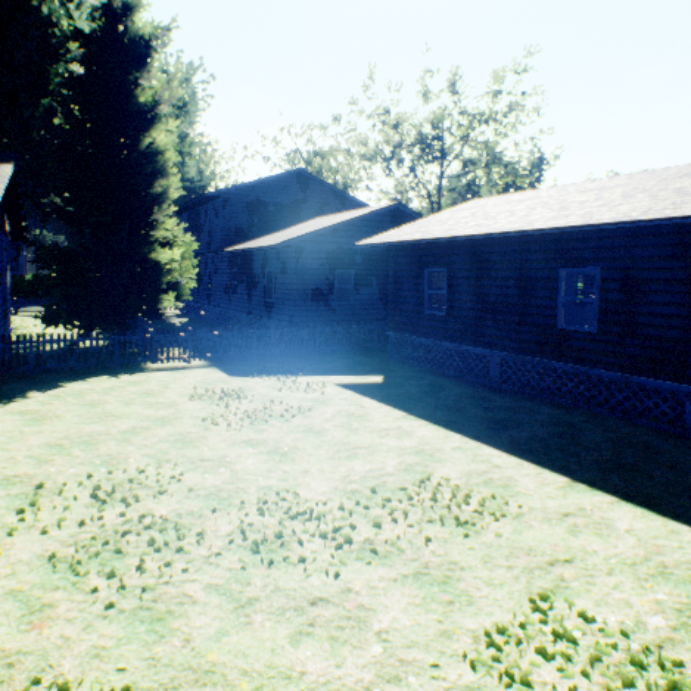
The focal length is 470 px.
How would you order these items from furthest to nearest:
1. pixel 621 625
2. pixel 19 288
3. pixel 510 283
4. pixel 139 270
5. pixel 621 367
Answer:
pixel 19 288 → pixel 139 270 → pixel 510 283 → pixel 621 367 → pixel 621 625

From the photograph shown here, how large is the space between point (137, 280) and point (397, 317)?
10281mm

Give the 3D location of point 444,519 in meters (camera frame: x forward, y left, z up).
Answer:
(6.84, -1.29, -2.30)

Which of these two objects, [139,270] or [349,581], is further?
[139,270]

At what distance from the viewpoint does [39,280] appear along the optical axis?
4558 centimetres

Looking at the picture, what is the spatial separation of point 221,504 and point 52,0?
22762mm

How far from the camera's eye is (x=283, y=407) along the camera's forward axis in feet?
38.6

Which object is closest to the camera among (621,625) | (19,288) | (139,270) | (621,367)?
(621,625)

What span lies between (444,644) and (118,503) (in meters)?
4.58

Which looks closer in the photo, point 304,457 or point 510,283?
point 304,457

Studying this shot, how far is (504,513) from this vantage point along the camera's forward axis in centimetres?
702

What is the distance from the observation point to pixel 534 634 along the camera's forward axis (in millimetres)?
4734

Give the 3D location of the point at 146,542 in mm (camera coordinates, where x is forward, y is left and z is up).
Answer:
(5766, 2439, -2369)

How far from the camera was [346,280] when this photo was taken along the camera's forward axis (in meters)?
33.5

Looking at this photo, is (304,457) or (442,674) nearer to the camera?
(442,674)

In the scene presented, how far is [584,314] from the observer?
907 inches

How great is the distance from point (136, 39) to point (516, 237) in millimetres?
16138

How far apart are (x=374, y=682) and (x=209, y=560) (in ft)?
7.45

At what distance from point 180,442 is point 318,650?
5574 mm

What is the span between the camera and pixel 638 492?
8073 mm

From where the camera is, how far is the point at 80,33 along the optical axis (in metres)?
16.3

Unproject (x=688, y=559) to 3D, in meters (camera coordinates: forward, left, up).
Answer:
(6.31, -3.99, -2.46)

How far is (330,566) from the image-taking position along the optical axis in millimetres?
5595
